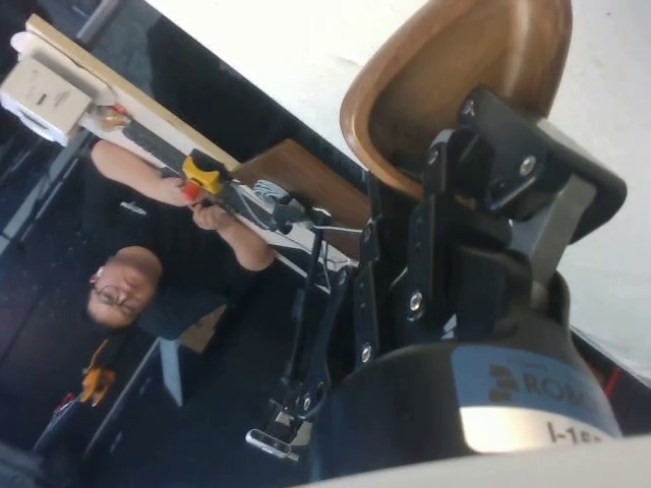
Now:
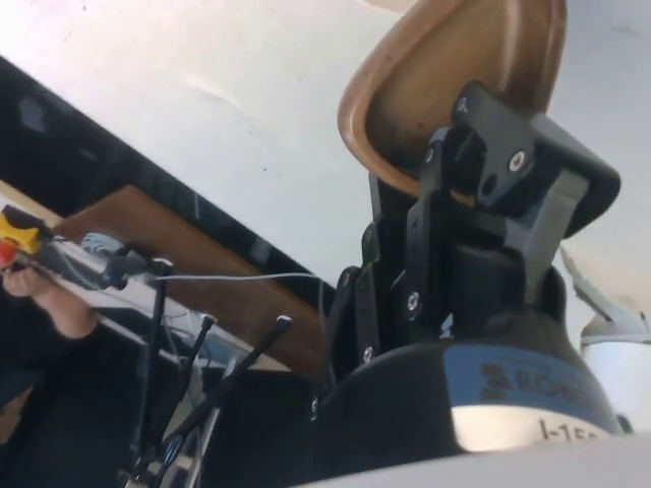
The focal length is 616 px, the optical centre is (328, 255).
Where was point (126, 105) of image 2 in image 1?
[273, 67]
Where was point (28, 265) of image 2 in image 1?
[216, 203]
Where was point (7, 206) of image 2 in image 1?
[194, 150]
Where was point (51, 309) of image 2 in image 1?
[233, 243]
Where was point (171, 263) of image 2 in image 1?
[329, 214]
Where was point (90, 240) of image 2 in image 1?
[260, 186]
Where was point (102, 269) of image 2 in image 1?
[270, 213]
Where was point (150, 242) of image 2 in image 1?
[309, 193]
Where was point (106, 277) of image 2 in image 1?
[273, 221]
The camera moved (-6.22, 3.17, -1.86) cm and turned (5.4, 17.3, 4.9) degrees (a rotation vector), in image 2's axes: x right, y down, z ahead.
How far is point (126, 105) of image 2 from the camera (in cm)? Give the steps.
Same point in image 1: (273, 67)
Lens distortion: small
With the camera's turn undone = (273, 67) rotated by (-5.4, -17.3, -4.9) degrees = (63, 131)
Disparity in x = 63 - 126 = -63 px
Pixels from centre = 63 - 328 = -265 px
Depth = (focal length × move right - pixels from centre × move ahead) / disparity = (616 × (-6.22) - (-265) × (-1.86)) / (-63) = (-3831.52 - 492.9) / (-63) = -4324.42 / (-63) = 68.6 cm
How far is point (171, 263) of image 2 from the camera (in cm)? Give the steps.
Same point in image 1: (329, 214)
Lens distortion: small
With the camera's turn undone = (329, 214) rotated by (-5.4, -17.3, -4.9) degrees = (136, 280)
Disparity in x = 136 - 171 = -35 px
Pixels from centre = 136 - 328 = -192 px
Depth = (focal length × move right - pixels from centre × move ahead) / disparity = (616 × (-6.22) - (-192) × (-1.86)) / (-35) = (-3831.52 - 357.12) / (-35) = -4188.64 / (-35) = 119.7 cm
